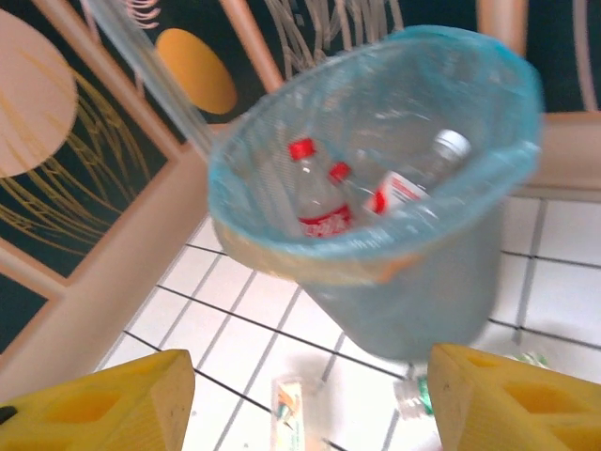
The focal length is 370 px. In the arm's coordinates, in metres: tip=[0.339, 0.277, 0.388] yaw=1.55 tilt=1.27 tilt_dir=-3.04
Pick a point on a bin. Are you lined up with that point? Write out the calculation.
Bin: pixel (404, 291)
Going straight down, the gripper lands: below the picture
Error right in the picture ≈ 0.016 m
Error up in the picture ≈ 0.133 m
Picture right, in the arm's axes = (cos(yaw), sin(yaw)) = (cos(1.55), sin(1.55)) = (0.021, 1.000)
Picture up, in the arm's axes = (-sin(yaw), cos(yaw)) = (-1.000, 0.021)
Move = error right × picture right + error up × picture up = 0.016 × (0.021, 1.000) + 0.133 × (-1.000, 0.021) = (-0.133, 0.019) m
New position = tip + move = (0.339, 0.277) + (-0.133, 0.019) = (0.206, 0.296) m
Length of the move = √((-0.133)² + 0.019²) = 0.134 m
Lined up (within 0.02 m)? 0.134 ≥ 0.02, so no
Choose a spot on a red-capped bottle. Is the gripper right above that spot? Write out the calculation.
Red-capped bottle: pixel (315, 202)
Going straight down, the gripper lands: below the picture
Error right in the picture ≈ -0.059 m
Error up in the picture ≈ 0.288 m
Picture right, in the arm's axes = (cos(yaw), sin(yaw)) = (cos(1.55), sin(1.55)) = (0.021, 1.000)
Picture up, in the arm's axes = (-sin(yaw), cos(yaw)) = (-1.000, 0.021)
Move = error right × picture right + error up × picture up = -0.059 × (0.021, 1.000) + 0.288 × (-1.000, 0.021) = (-0.289, -0.053) m
New position = tip + move = (0.339, 0.277) + (-0.289, -0.053) = (0.050, 0.224) m
Length of the move = √((-0.289)² + (-0.053)²) = 0.294 m
Lined up (within 0.02 m)? 0.294 ≥ 0.02, so no
